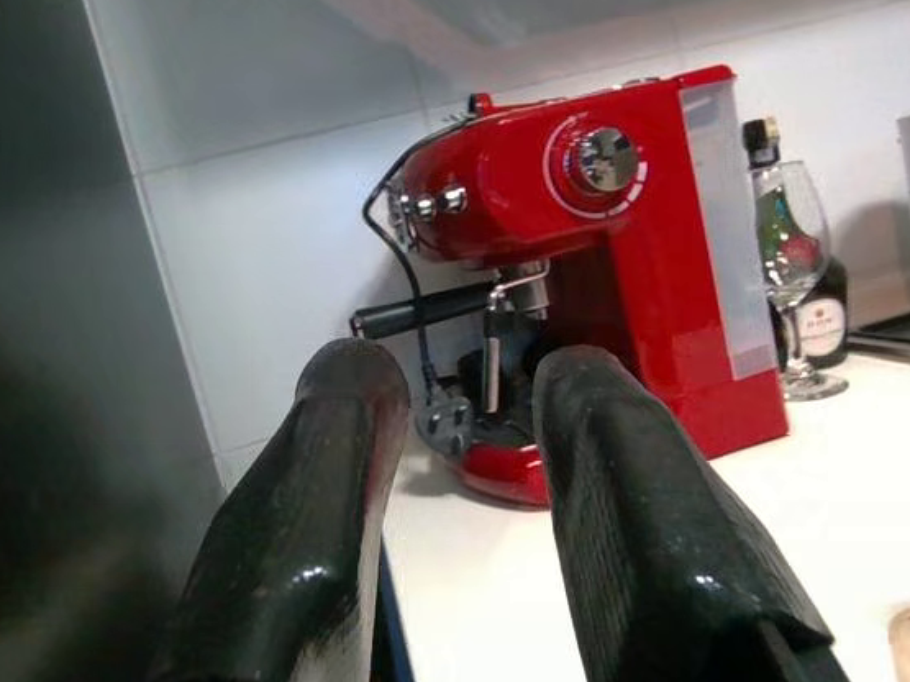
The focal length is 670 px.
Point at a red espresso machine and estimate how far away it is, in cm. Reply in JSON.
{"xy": [602, 205], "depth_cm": 46.6}
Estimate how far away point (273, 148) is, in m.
0.67
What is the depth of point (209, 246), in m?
0.67
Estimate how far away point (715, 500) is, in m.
0.06
